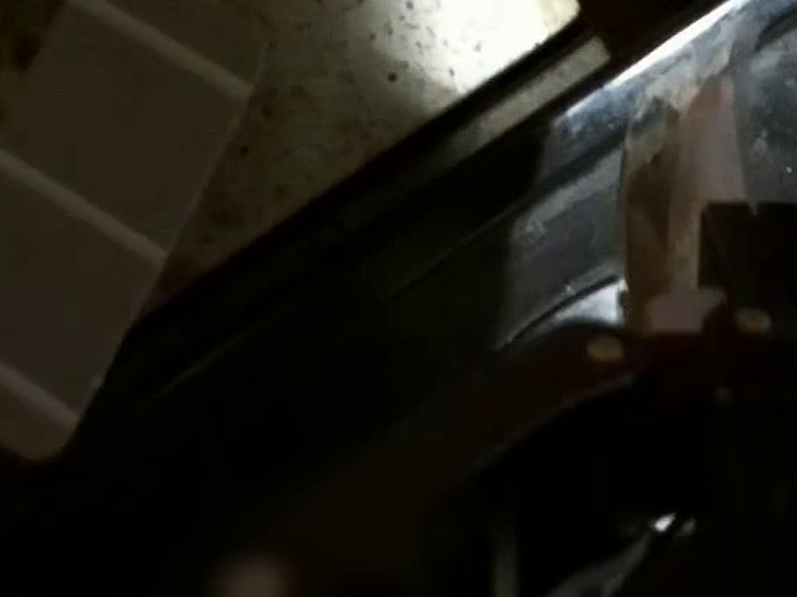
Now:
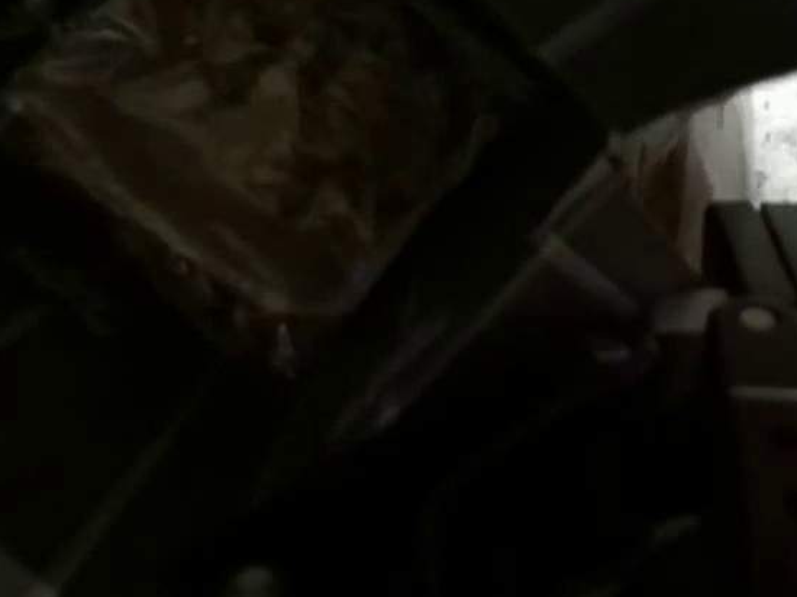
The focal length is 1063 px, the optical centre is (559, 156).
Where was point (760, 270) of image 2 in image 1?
on the gripper
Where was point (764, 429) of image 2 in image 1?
on the gripper
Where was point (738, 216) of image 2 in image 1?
on the gripper
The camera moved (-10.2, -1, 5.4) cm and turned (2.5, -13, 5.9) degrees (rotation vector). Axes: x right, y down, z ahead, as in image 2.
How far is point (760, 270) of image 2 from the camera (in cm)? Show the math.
Match in image 1: it moves with the camera, so can't triangulate
Estimated depth ~ 14.4 cm
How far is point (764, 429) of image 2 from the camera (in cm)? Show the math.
Match in image 1: it moves with the camera, so can't triangulate
Estimated depth ~ 9.8 cm
